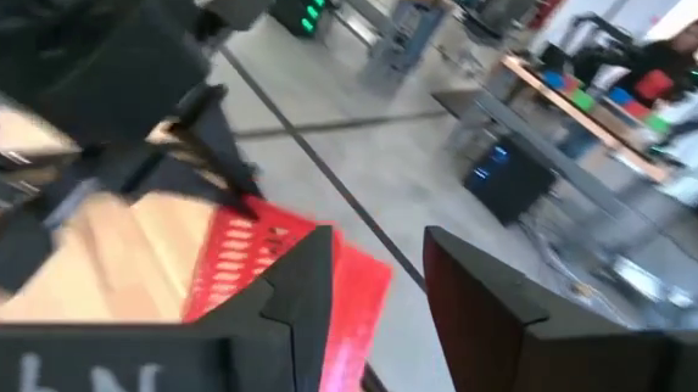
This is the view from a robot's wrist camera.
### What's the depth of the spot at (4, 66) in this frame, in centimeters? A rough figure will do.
15 centimeters

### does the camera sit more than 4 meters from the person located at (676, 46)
no

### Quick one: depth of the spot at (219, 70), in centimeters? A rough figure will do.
251 centimeters

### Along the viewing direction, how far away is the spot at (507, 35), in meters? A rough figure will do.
4.49 meters

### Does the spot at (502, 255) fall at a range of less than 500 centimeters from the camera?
yes

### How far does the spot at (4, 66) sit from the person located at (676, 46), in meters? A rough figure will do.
3.36 meters

